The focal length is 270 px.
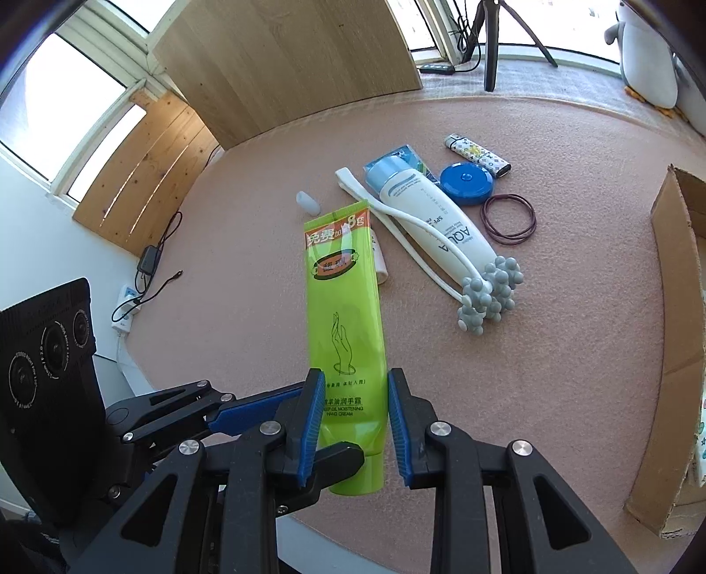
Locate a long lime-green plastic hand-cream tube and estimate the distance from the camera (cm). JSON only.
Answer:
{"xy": [344, 318], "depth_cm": 13.2}

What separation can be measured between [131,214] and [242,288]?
0.509 meters

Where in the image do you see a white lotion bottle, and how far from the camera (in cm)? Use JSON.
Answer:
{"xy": [437, 222], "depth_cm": 19.4}

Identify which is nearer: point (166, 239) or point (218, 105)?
point (218, 105)

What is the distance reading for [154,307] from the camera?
0.449m

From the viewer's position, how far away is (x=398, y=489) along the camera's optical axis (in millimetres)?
162

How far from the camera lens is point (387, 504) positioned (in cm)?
16.0

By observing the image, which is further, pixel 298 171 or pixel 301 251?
pixel 298 171

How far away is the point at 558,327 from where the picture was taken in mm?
151

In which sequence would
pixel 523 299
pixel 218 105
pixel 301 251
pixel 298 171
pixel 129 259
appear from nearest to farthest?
pixel 523 299 → pixel 301 251 → pixel 298 171 → pixel 218 105 → pixel 129 259

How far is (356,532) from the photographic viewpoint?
6.25 inches

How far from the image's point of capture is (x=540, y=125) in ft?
0.676

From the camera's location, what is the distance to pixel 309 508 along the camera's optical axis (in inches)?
7.18

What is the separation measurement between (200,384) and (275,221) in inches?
10.01

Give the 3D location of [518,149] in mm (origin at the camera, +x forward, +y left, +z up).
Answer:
(211, -171, 164)

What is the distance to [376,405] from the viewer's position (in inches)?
4.58

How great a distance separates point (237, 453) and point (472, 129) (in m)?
0.352

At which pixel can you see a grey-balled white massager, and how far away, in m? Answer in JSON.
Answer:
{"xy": [485, 291], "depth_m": 0.143}

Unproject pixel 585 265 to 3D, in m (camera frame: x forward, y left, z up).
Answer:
(0.152, -0.178, 0.032)

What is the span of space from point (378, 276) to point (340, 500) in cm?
18.6
